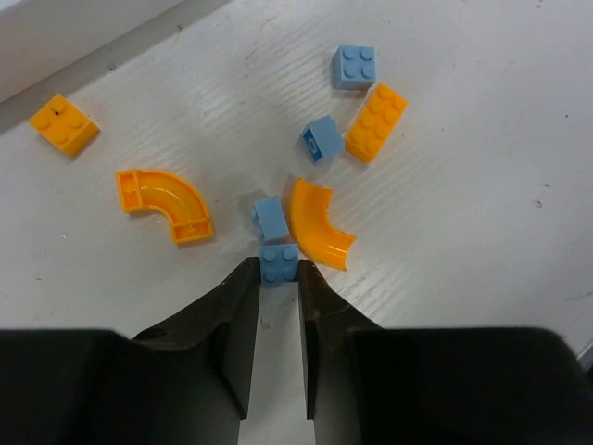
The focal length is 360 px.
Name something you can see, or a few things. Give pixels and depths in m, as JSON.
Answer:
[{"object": "long orange brick", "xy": [375, 121], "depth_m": 0.159}, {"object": "table", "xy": [482, 279], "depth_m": 0.175}, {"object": "orange curve", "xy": [320, 225], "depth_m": 0.153}, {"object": "blue brick", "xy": [279, 262], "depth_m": 0.148}]

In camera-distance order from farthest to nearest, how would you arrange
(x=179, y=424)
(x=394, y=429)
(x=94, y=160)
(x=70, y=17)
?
(x=94, y=160), (x=70, y=17), (x=179, y=424), (x=394, y=429)

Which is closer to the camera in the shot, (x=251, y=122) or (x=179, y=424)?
(x=179, y=424)

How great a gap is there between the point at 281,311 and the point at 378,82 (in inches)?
4.52

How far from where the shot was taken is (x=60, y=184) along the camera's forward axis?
142 millimetres

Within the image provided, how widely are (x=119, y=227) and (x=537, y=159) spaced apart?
7.96 inches

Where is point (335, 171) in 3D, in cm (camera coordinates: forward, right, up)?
(16.4, 1.7, 2.5)

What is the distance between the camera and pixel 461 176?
0.577 ft

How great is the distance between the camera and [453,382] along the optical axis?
0.100 ft

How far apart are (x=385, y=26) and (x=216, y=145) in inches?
3.93

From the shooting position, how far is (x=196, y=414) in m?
0.061

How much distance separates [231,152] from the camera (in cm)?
15.5

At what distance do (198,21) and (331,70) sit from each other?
6.1cm

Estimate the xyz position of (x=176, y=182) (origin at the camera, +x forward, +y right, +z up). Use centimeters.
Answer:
(14.6, -4.9, 1.8)

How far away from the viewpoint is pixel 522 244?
18.1 centimetres

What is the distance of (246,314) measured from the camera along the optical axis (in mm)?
102

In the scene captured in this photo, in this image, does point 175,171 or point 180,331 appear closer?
point 180,331

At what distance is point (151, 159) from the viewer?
149mm
